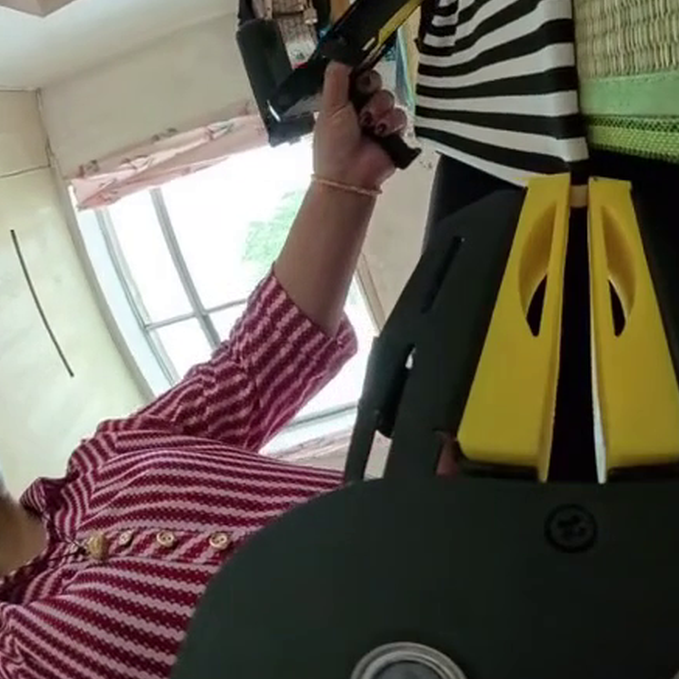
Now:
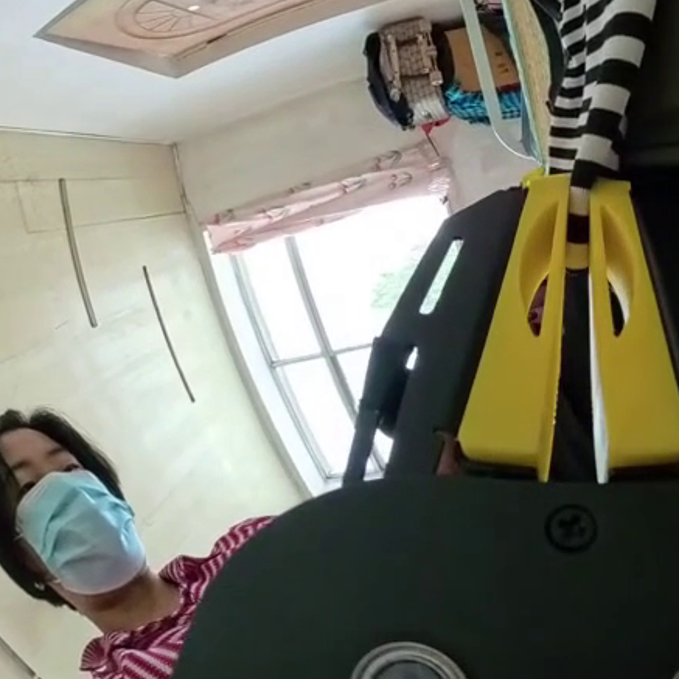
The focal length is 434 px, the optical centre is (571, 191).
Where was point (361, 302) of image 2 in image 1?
[231, 255]
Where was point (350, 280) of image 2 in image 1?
[219, 233]
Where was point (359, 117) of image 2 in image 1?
[228, 56]
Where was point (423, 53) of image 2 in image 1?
out of view
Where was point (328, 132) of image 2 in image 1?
[195, 73]
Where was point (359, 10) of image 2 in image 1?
out of view
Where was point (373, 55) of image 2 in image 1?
out of view
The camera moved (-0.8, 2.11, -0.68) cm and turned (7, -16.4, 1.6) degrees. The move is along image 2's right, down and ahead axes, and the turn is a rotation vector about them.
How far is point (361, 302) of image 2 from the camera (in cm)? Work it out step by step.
In image 1: (231, 255)
Lens distortion: too large to triangulate
Depth by eye ≈ 394.2 cm
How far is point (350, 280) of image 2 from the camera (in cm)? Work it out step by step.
In image 1: (219, 233)
Lens distortion: too large to triangulate
Depth by eye ≈ 390.8 cm
